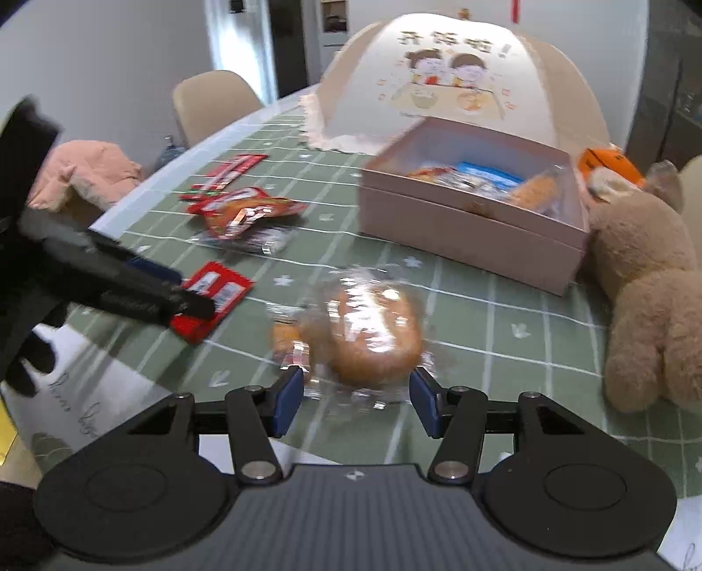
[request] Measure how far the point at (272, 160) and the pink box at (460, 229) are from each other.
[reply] It's about 0.322 m.
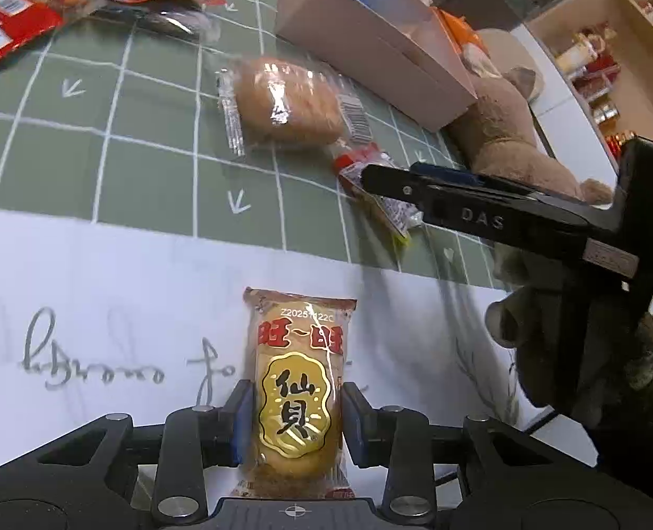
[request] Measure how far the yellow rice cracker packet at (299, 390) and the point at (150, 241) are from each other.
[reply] It's about 0.092 m.
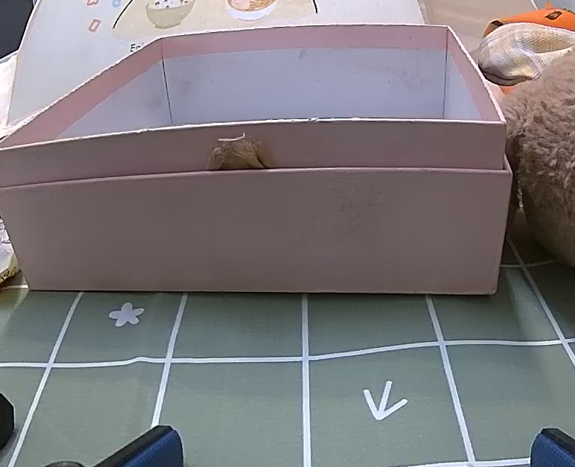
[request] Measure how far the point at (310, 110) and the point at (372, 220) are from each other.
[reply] It's about 0.197 m.
